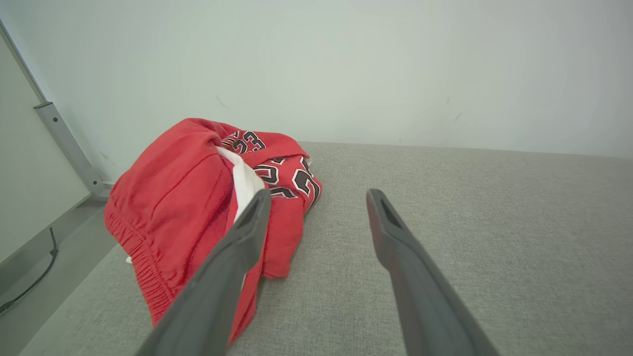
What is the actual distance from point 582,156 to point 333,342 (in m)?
0.497

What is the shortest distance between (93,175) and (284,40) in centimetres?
77.5

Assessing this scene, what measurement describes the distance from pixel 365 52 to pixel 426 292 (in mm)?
516

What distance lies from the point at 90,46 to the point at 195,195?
26.17 inches

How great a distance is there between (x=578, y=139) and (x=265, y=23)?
2.431ft

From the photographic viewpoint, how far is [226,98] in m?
0.584

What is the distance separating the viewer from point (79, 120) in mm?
682

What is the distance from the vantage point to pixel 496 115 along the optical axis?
52.2 cm

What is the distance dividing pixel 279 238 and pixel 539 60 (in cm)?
60.1

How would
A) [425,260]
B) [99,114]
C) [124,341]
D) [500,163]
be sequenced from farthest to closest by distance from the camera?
[99,114]
[500,163]
[124,341]
[425,260]

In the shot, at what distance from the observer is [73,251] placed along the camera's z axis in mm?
705

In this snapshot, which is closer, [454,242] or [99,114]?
[454,242]

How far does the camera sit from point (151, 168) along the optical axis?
19.4cm

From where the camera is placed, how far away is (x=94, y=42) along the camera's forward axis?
0.551m

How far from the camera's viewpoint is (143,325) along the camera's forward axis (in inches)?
7.24

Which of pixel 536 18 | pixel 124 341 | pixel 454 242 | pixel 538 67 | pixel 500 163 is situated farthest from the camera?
pixel 538 67

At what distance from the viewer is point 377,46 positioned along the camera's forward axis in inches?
19.02

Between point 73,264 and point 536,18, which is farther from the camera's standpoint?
point 73,264

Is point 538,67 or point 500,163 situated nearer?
point 500,163

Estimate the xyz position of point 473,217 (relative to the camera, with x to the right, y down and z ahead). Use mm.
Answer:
(164, 49, 246)

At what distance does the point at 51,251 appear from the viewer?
713 millimetres

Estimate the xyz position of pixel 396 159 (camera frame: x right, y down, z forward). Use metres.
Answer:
(0.121, -0.016, 0.357)

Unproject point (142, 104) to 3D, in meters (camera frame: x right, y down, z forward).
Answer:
(-0.450, -0.175, 0.624)
